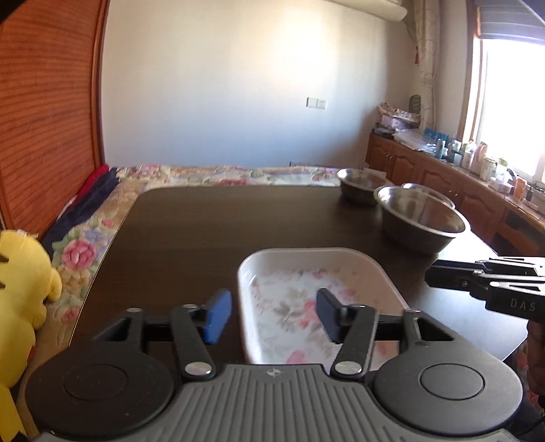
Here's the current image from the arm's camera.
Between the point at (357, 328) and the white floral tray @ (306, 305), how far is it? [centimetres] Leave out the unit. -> 14.8
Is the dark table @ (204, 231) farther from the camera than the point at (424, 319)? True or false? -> True.
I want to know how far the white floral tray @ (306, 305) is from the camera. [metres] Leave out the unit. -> 0.224
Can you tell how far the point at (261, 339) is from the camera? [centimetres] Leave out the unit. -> 19.0
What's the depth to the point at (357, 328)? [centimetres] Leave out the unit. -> 8.0
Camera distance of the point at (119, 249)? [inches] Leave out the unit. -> 11.2
